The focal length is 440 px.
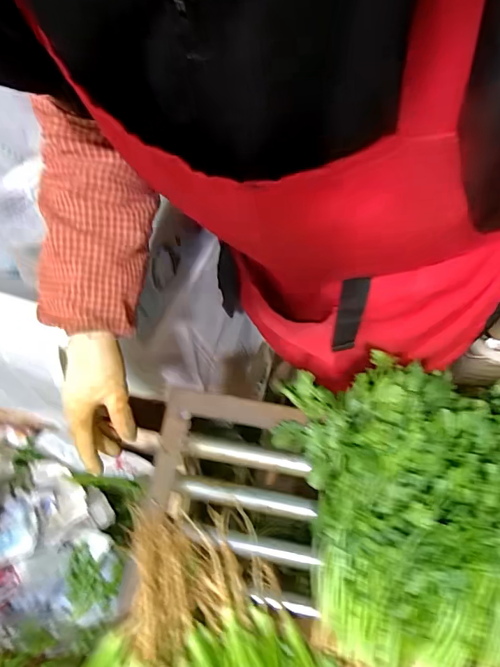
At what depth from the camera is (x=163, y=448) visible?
481 mm

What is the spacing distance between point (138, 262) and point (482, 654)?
48.6 centimetres

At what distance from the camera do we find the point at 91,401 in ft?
1.39

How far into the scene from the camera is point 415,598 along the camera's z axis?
354 mm

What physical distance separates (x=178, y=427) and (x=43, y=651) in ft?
2.12

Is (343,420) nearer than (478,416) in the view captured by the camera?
No

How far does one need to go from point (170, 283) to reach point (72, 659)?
2.428 feet

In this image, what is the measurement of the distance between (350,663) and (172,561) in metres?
0.19

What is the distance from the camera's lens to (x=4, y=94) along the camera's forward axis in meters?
0.78

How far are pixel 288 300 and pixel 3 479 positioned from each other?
0.84 m

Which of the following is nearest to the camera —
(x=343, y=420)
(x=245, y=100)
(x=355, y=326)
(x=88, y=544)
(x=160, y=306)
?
(x=245, y=100)

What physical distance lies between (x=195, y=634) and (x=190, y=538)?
0.09 m

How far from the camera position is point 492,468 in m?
0.35

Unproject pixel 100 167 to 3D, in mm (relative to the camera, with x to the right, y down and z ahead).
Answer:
(-128, -141, 413)

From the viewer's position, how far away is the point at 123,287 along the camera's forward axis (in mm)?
425

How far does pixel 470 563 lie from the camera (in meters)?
0.35

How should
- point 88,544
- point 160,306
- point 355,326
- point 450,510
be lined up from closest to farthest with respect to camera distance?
point 450,510, point 355,326, point 160,306, point 88,544

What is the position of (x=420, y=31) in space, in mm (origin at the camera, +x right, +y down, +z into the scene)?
(54, -92, 144)

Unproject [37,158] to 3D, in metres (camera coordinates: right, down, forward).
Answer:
(-0.359, -0.290, 0.821)

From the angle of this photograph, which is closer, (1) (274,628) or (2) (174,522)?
(1) (274,628)

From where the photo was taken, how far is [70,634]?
852 millimetres

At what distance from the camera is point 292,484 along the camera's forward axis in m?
0.90

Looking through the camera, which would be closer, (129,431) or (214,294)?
(129,431)
